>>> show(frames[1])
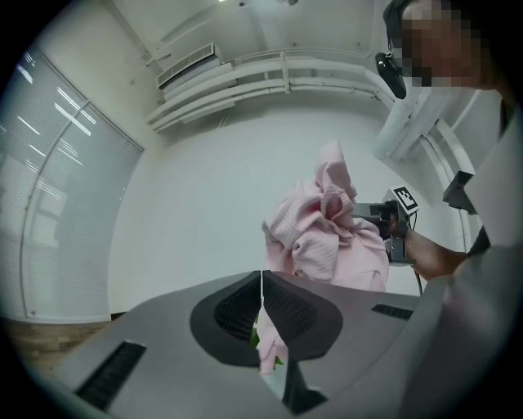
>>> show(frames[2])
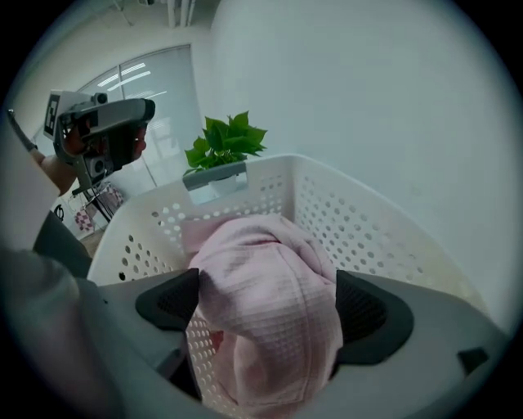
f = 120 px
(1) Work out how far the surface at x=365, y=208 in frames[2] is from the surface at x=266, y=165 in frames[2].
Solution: 0.4 feet
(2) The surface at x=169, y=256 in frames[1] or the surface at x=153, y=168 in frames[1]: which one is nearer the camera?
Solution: The surface at x=169, y=256 in frames[1]
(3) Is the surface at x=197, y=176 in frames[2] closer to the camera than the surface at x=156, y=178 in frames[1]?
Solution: Yes
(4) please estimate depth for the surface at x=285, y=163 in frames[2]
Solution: 0.6 feet
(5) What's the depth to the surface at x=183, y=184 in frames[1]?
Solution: 4.0 feet
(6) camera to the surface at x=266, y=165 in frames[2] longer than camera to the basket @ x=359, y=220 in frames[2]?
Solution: Yes
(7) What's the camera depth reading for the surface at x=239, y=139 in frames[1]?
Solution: 4.1 feet
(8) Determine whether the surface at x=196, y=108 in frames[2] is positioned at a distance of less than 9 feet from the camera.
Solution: Yes
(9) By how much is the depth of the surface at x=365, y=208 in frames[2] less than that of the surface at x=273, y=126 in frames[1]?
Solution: 3.6 feet
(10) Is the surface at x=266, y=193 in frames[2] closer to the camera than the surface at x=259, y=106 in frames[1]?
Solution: Yes
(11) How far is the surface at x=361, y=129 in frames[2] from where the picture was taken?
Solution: 0.8 feet
